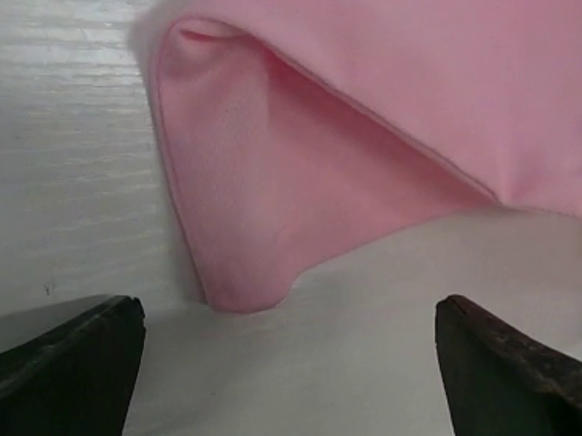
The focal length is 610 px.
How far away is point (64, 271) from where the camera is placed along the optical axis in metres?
0.14

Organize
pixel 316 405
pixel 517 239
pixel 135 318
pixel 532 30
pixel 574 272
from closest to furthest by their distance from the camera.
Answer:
pixel 135 318, pixel 316 405, pixel 532 30, pixel 517 239, pixel 574 272

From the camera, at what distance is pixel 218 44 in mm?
151

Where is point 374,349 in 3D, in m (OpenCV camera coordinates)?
(0.028, 0.044, 0.202)

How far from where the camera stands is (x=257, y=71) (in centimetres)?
15.9

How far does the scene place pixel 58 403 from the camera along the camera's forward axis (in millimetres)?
112

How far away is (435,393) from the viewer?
0.22 metres

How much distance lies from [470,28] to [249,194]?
9.3cm

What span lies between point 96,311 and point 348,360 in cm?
8.9

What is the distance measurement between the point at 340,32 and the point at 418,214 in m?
0.07

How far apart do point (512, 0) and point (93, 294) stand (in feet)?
0.55

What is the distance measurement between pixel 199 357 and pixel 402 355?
80 mm

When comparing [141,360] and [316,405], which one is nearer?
[141,360]

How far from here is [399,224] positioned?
7.82 inches

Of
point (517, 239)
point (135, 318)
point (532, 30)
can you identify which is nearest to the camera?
point (135, 318)

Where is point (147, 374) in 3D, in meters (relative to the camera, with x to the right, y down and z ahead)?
(-0.036, 0.040, 0.155)

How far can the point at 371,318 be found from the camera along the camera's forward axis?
0.20m

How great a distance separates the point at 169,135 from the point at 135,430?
75mm

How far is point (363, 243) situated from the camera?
19.1 cm

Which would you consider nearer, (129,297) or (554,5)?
(129,297)

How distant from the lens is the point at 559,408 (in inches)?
3.13

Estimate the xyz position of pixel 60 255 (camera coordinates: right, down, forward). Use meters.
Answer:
(-0.052, 0.009, 0.138)

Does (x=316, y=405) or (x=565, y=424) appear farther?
(x=316, y=405)
